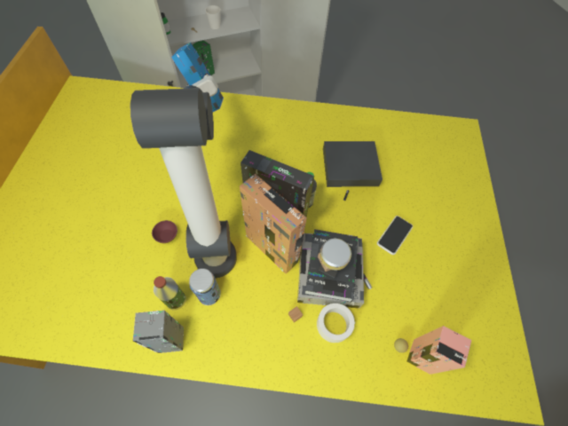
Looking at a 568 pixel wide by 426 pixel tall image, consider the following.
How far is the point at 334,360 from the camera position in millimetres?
994

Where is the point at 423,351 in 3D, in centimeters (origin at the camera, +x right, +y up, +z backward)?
(36.3, -36.1, -89.9)

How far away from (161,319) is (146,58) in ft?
4.287

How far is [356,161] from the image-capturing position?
1288mm

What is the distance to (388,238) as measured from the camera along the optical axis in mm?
1181

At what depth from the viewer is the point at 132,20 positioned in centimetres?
146.4

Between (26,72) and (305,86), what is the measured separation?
4.351 ft

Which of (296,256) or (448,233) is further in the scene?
(448,233)

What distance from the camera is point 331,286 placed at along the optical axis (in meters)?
0.999

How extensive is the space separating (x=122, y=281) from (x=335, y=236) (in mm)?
681

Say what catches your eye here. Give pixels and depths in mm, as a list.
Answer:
- book [342,278]: 1012 mm
- can [335,254]: 959 mm
- box [439,351]: 824 mm

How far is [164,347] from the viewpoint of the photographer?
0.914m

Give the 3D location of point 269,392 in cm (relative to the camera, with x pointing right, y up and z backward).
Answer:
(-6.6, -81.1, -156.2)

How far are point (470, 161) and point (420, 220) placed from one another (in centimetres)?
36.7

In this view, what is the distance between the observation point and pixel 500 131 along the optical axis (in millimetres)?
2387

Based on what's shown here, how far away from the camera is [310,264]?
1.028m

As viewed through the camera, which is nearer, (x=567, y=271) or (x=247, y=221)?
(x=247, y=221)

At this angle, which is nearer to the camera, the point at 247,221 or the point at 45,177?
the point at 247,221
